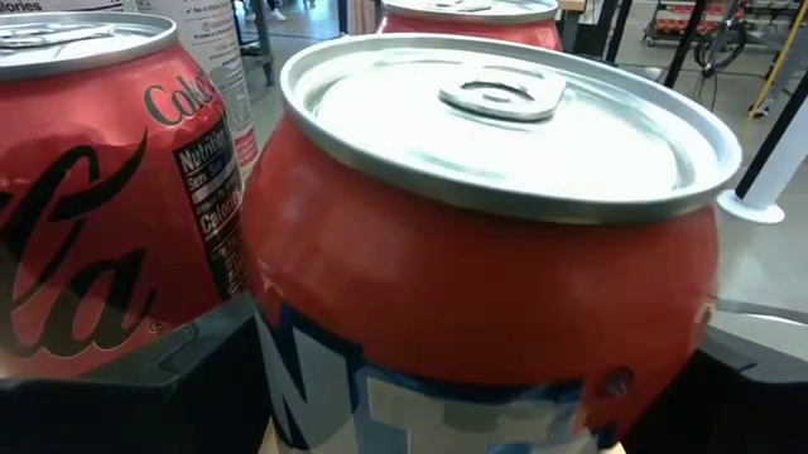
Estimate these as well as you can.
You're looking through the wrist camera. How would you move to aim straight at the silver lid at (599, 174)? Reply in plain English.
Lining up the fingers on the silver lid at (599, 174) means moving them 1.5 centimetres right and 4.3 centimetres up.
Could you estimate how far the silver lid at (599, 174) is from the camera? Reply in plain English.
The image puts the silver lid at (599, 174) at a depth of 5.3 centimetres.
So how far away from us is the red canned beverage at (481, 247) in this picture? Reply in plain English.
The red canned beverage at (481, 247) sits 4.7 centimetres from the camera.
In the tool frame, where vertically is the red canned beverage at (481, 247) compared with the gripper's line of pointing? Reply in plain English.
Relative to where the jaws point in the wrist view, the red canned beverage at (481, 247) is 3.6 centimetres up.
